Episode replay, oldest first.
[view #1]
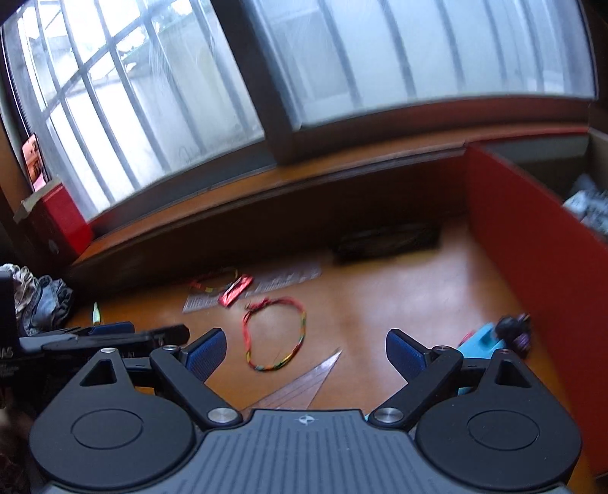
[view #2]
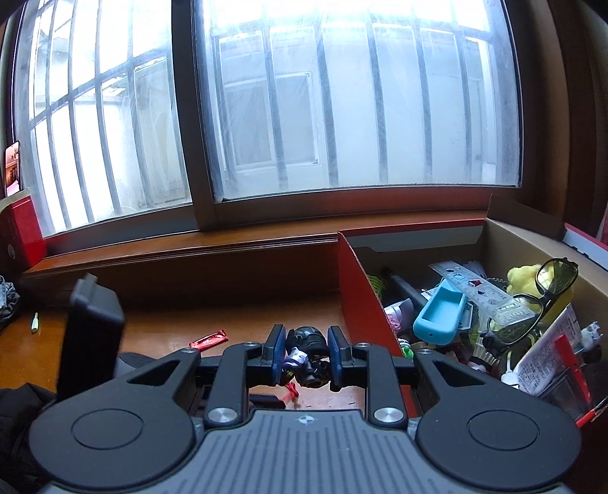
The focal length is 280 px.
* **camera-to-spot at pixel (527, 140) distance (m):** 0.430
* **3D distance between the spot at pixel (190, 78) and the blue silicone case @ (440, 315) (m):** 0.531
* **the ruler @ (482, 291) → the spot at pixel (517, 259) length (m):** 0.144
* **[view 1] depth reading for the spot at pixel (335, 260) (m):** 0.356
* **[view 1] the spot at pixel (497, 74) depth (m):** 0.396
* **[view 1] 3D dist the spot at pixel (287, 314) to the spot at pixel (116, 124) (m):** 0.657
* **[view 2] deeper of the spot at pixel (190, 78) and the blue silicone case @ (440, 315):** spot at pixel (190, 78)
